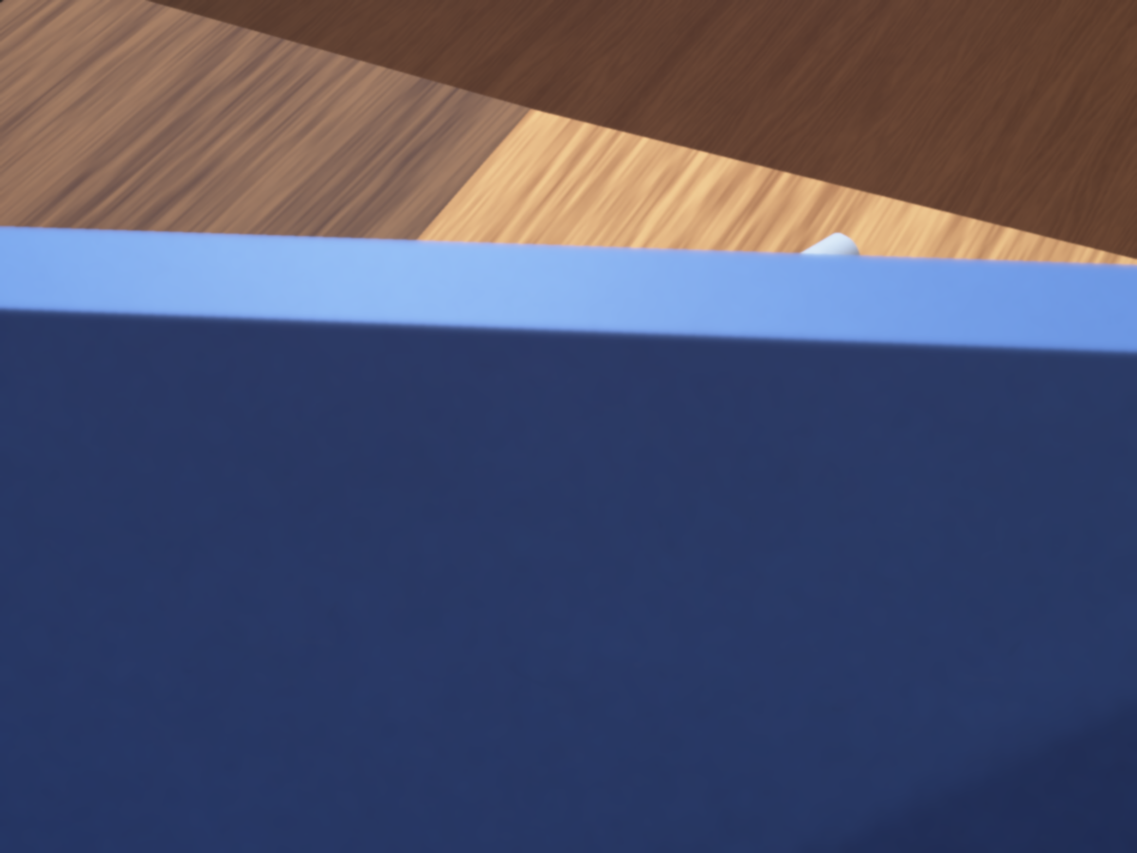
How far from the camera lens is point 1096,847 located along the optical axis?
249 mm

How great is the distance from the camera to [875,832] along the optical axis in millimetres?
251

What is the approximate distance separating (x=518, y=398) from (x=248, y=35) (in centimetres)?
27.8

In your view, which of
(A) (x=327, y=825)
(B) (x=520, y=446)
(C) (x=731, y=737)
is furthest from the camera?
(A) (x=327, y=825)

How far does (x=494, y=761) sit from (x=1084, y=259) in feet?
0.632

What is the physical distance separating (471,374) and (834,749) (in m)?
0.064

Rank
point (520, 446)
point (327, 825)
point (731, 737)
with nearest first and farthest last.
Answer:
1. point (520, 446)
2. point (731, 737)
3. point (327, 825)

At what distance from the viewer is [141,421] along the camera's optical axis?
22.0 cm

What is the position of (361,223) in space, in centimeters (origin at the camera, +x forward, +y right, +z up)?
(42.0, -4.0, 3.9)

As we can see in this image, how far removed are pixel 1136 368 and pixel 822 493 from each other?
0.033m

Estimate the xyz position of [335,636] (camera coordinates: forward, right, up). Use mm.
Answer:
(239, -25, -23)

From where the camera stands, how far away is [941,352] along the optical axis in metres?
0.202

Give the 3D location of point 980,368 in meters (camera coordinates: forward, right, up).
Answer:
(0.203, 0.038, 0.005)

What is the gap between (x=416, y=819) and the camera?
0.260 metres

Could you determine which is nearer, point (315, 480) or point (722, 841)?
point (315, 480)

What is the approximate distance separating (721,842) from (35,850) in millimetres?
86

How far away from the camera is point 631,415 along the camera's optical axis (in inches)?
8.34

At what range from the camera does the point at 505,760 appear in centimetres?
25.1

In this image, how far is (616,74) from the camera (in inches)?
62.06

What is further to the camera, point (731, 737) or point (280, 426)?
point (731, 737)

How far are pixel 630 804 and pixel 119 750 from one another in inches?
2.37

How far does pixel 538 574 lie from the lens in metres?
0.229
